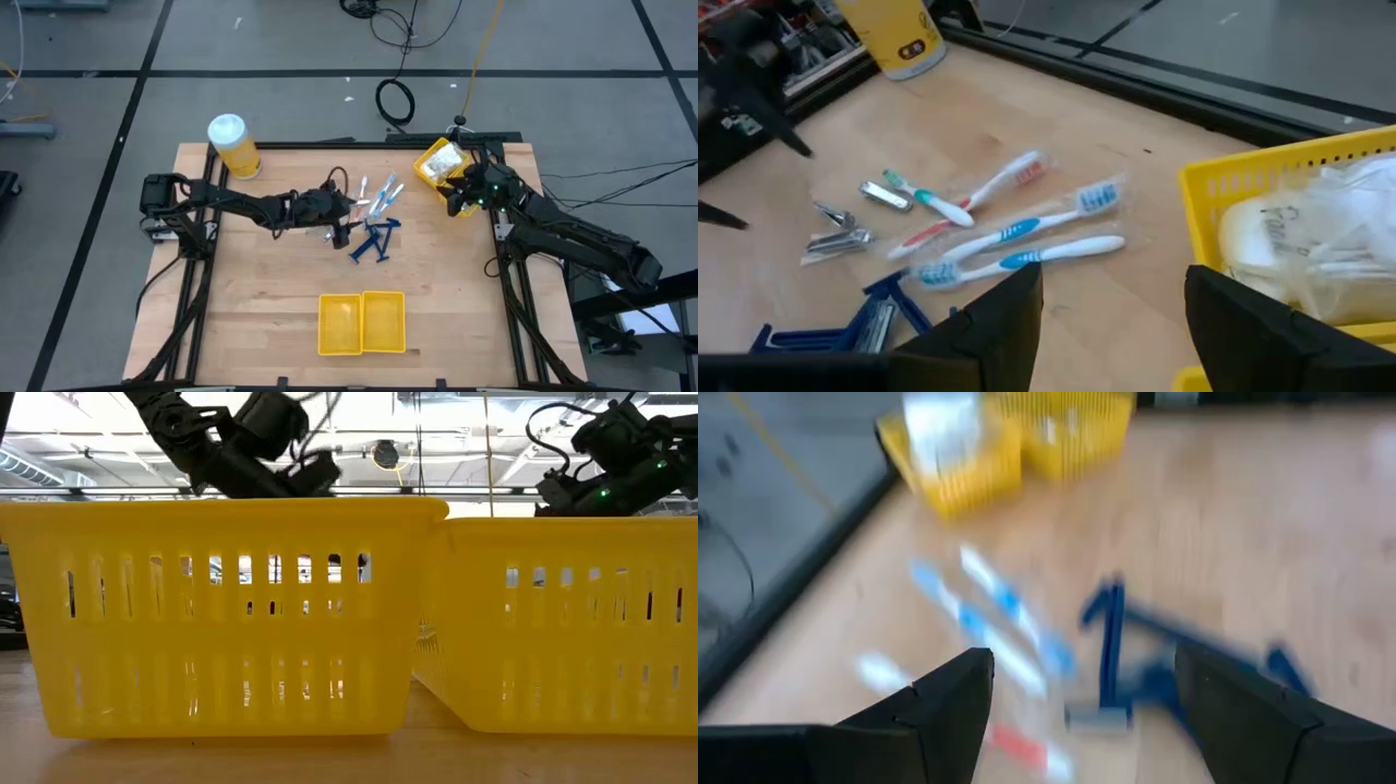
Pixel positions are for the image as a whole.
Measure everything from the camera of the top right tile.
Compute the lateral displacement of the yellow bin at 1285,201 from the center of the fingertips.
106 millimetres right
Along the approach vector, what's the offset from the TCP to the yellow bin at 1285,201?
Approx. 102 millimetres
